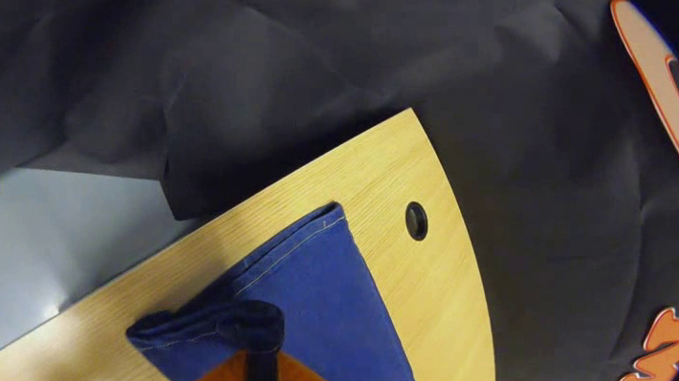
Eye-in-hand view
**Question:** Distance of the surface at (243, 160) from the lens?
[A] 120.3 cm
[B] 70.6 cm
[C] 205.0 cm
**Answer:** B

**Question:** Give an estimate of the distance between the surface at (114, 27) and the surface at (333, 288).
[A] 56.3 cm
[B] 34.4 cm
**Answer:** A

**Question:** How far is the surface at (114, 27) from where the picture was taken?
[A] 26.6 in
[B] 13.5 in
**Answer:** B

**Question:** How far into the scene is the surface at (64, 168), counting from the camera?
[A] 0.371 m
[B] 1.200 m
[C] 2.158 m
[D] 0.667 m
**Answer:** D

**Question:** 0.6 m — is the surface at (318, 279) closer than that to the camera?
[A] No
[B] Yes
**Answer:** B

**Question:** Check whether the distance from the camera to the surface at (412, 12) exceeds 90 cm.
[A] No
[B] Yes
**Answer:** A

